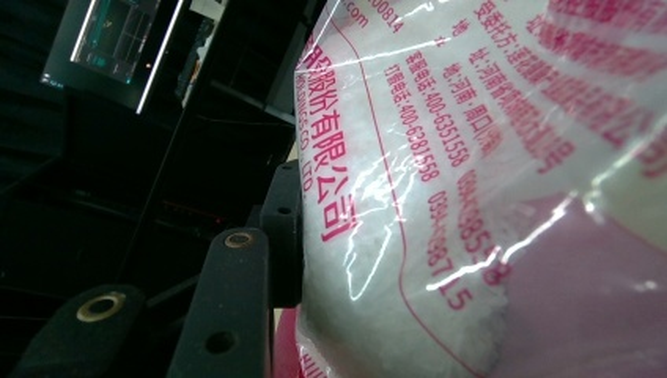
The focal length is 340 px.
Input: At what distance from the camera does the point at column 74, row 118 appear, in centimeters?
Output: Its depth is about 143.3 centimeters.
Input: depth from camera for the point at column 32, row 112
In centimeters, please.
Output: Estimated at 160.8 centimeters.
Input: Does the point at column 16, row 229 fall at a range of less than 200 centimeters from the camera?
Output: Yep
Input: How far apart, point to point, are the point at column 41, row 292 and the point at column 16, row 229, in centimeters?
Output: I get 24.8 centimeters.
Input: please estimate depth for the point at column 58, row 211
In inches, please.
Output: Around 50.7 inches.
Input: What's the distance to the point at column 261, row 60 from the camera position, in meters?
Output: That's 1.680 meters.
